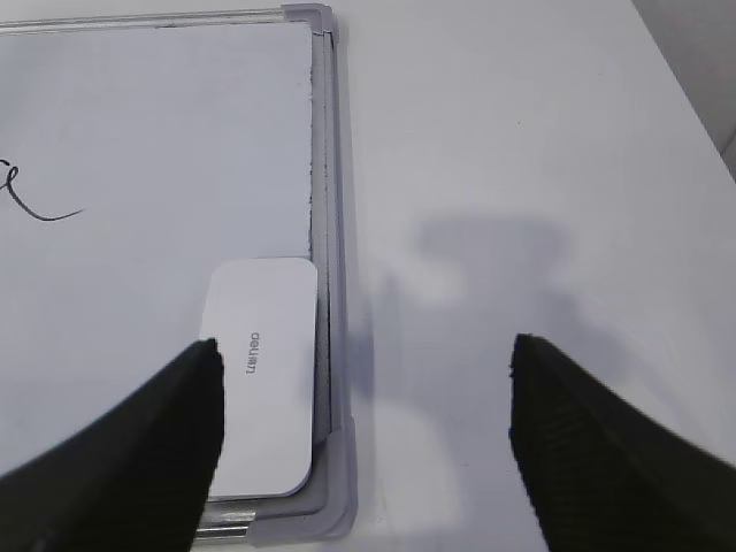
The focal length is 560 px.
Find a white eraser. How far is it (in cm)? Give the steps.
Position in the image: (267, 368)
Edge pixels: (251, 498), (260, 259)
Apparent size = √((260 − 251)² + (498 − 259)²) = 239 px
Physical size ≈ 13.0 cm
Depth = focal length × physical size / apparent size = 560 × 13.0 / 239 = 30.5 cm
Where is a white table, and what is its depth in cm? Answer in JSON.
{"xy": [518, 138], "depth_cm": 43.7}
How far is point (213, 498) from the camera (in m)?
0.256
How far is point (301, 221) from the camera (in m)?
0.380
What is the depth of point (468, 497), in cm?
28.5
